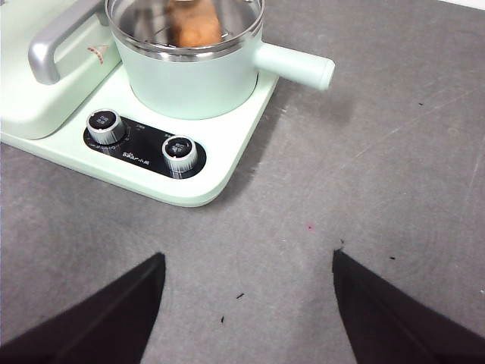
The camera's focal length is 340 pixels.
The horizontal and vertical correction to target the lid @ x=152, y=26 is eleven centimetres left and nine centimetres up.
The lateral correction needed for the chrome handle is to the left.
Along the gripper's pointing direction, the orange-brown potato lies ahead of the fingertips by twenty-eight centimetres.
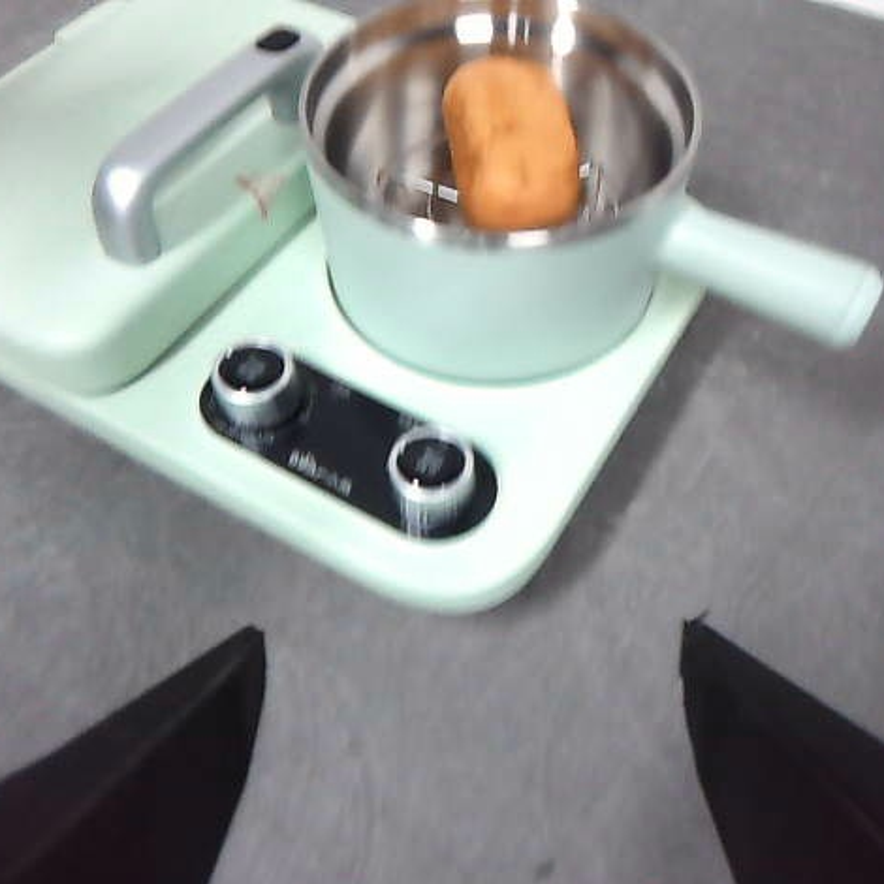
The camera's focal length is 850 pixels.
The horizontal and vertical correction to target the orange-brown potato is one centimetre right and seven centimetres up.
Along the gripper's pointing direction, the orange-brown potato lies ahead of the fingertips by twenty-five centimetres.
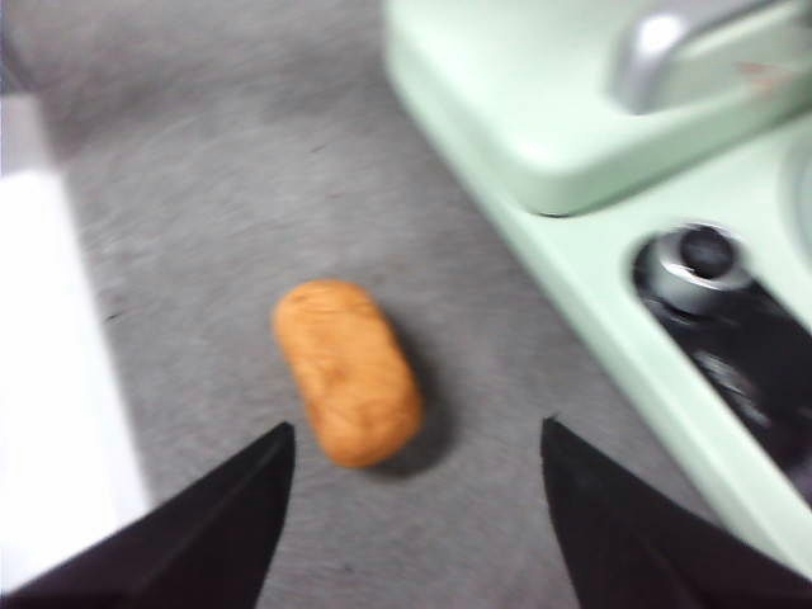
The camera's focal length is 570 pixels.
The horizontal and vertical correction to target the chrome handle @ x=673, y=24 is ten centimetres right and nine centimetres up.
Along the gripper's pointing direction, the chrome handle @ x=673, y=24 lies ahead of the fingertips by fourteen centimetres.
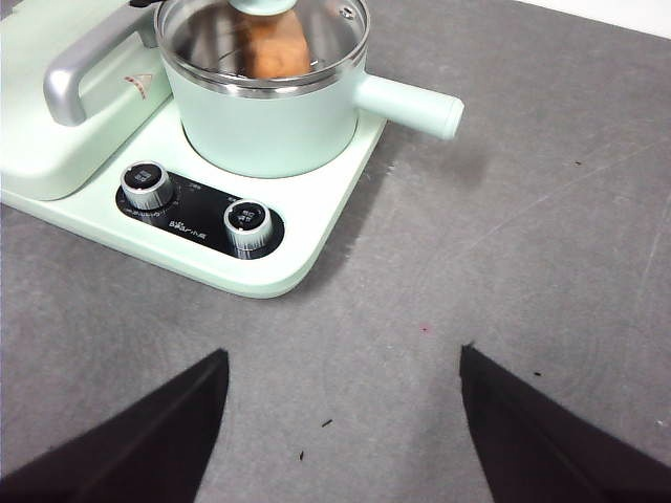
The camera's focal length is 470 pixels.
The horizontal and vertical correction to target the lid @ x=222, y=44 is ten centimetres left and nine centimetres up.
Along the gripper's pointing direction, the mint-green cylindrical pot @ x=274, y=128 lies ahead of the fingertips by twenty-four centimetres.
